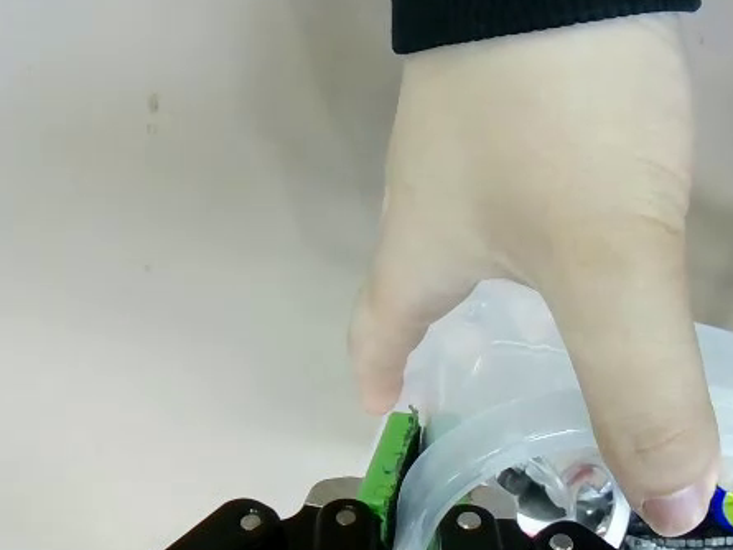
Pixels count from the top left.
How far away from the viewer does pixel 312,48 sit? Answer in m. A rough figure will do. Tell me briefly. The z-distance from the camera to pixel 312,48 is 0.28 metres.
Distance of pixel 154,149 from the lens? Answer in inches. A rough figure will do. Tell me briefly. Seen from the camera, pixel 154,149 lies at a depth of 12 inches.
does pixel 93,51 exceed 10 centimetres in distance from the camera Yes.
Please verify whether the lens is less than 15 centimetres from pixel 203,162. No.
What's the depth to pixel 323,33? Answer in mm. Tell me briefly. Measured from the camera, pixel 323,33 is 278 millimetres away.
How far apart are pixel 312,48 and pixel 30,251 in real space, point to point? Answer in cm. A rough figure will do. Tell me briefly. Between pixel 312,48 and pixel 30,251, the distance is 19 centimetres.
